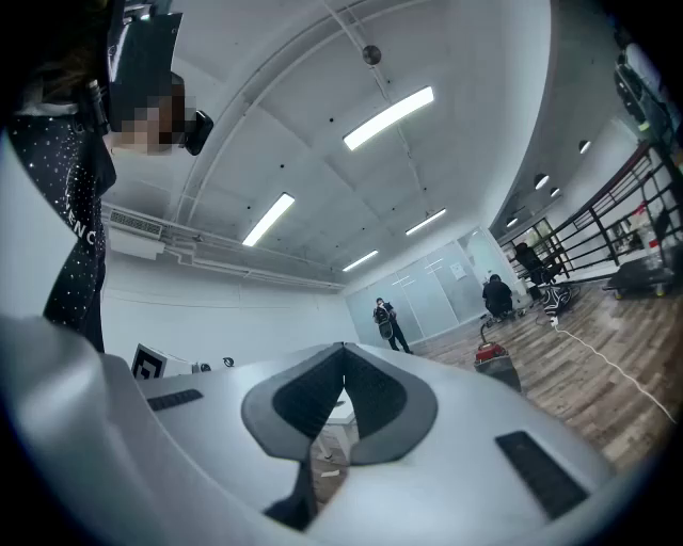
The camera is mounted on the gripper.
Tell me whether pixel <422, 187> is closer to the camera than pixel <470, 339>. (Y/N)
N.

What's the distance from my viewpoint to pixel <331, 124>? Tell me briefly.
Maybe 2.03 meters.

Work out how far pixel <458, 323> is from the camera's viewpoint. Tell me briefly.
4.19 meters.

Ranking pixel <206, 251> and pixel <379, 227> by distance from the camera, which comes out farther? Answer in a sentence.
The more distant is pixel <379, 227>.

